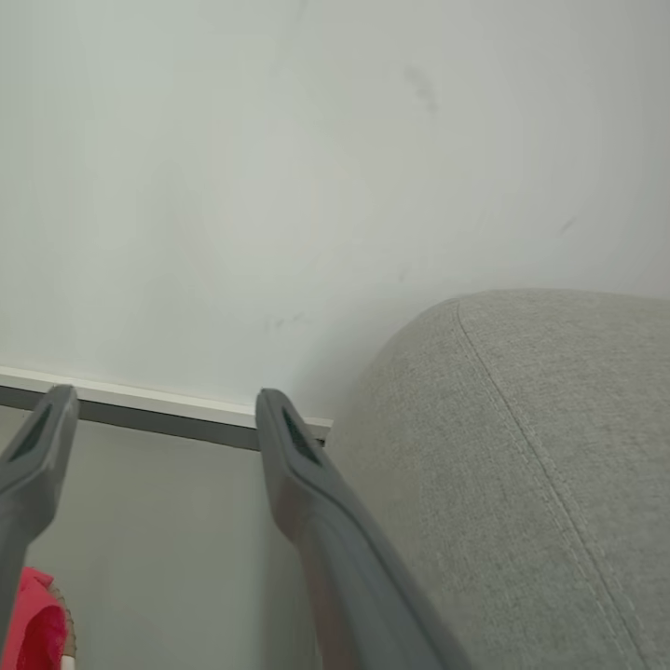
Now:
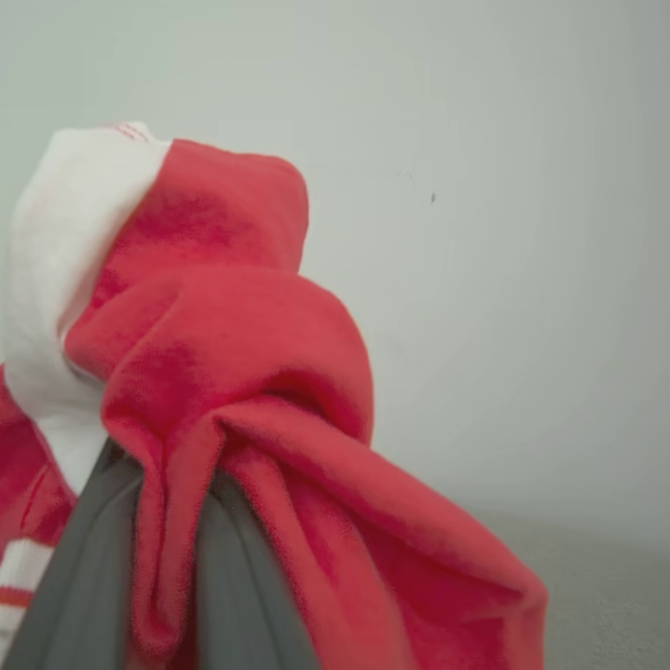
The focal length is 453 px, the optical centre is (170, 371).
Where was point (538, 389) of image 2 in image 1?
[612, 123]
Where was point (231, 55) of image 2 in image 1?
out of view
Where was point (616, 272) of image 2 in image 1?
out of view
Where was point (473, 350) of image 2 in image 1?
[528, 71]
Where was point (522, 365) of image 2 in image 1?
[593, 88]
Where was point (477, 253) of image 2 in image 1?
out of view
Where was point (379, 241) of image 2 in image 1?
out of view
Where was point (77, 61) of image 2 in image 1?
out of view
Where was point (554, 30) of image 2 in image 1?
out of view
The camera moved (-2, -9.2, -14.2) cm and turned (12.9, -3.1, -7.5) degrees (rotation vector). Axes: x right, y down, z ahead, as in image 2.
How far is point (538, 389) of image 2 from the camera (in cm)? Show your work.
In image 1: (612, 123)
Lens distortion: too large to triangulate
Estimated depth ≈ 48.9 cm
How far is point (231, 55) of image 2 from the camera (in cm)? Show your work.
In image 1: out of view, so can't triangulate
Estimated depth ≈ 45.6 cm
